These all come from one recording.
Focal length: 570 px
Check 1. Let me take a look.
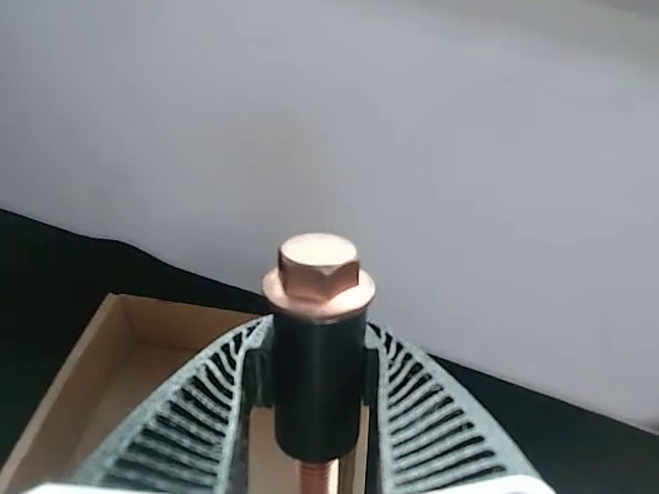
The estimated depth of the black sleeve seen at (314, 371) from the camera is 121 millimetres.
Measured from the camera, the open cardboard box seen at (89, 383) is 329 millimetres away.
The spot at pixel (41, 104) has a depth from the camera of 383 millimetres.
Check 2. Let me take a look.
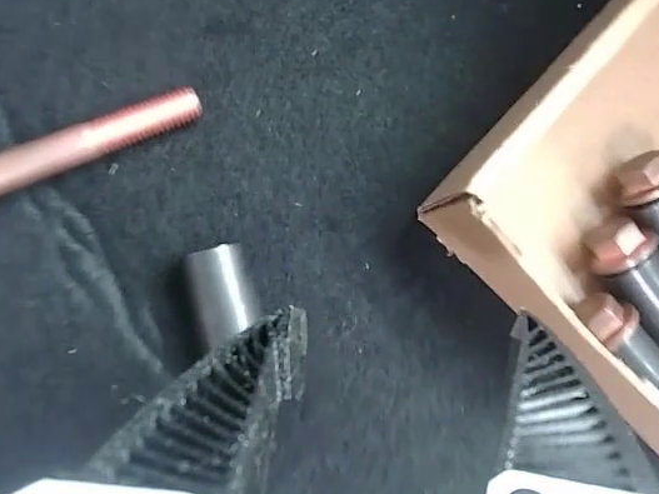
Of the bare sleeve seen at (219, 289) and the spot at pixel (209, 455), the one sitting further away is the bare sleeve seen at (219, 289).
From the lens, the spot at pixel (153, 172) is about 177 millimetres away.
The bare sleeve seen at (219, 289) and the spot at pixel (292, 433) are 51 millimetres apart.
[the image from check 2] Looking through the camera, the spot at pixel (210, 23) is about 185 millimetres away.
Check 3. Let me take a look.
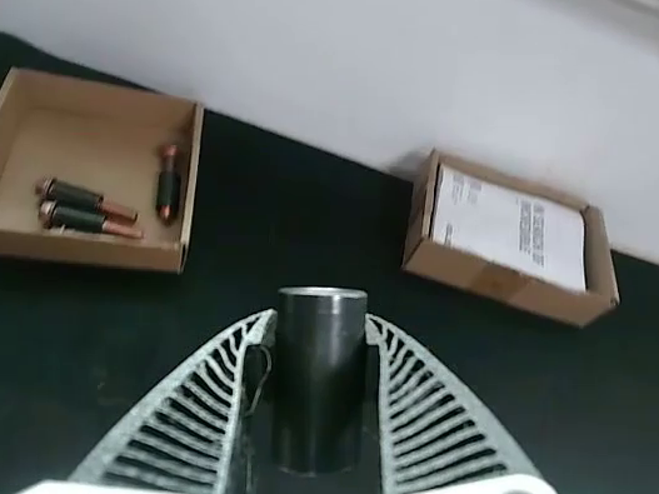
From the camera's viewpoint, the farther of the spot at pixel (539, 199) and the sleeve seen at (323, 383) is the spot at pixel (539, 199).
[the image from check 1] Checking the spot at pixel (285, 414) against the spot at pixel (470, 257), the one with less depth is the spot at pixel (285, 414).
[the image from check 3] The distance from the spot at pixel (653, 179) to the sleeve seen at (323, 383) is 546 millimetres.
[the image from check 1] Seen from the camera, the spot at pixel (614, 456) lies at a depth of 340 millimetres.
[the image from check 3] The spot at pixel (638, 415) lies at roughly 496 millimetres from the camera.
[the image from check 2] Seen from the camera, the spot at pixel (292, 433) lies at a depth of 177 millimetres.
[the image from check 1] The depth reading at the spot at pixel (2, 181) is 445 millimetres.
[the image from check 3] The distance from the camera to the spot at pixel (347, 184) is 573 millimetres.
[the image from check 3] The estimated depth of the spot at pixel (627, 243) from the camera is 622 millimetres.
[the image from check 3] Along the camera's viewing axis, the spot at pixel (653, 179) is 554 millimetres out.
